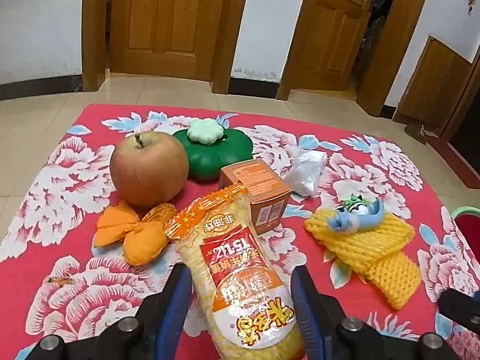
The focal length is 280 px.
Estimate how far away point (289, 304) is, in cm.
11.1
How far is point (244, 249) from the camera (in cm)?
12.6
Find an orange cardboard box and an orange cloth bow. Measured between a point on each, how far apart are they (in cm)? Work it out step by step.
Orange cardboard box: at (268, 194), depth ~ 22.4 cm
Orange cloth bow: at (143, 236), depth ~ 19.4 cm
Difference across the image ~ 9.9 cm
Depth difference = 22.4 - 19.4 = 3.0 cm
Total distance = sqrt(difference across the image**2 + depth difference**2) = sqrt(9.9**2 + 3.0**2) = 10.3 cm
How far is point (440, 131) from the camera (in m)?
2.32
